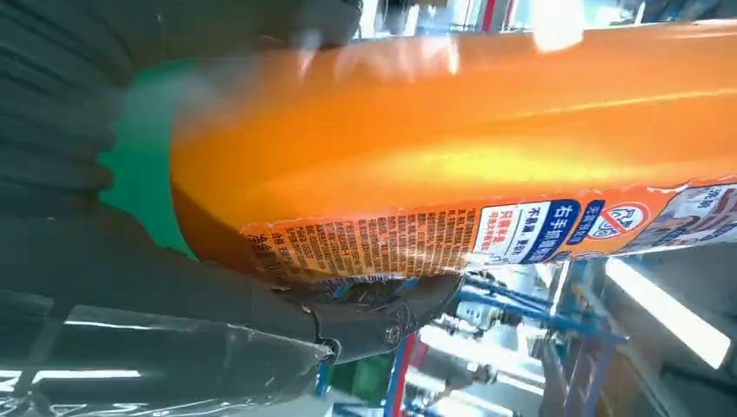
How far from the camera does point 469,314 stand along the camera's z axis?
10.604ft

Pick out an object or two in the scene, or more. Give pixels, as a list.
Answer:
- mat (138, 174)
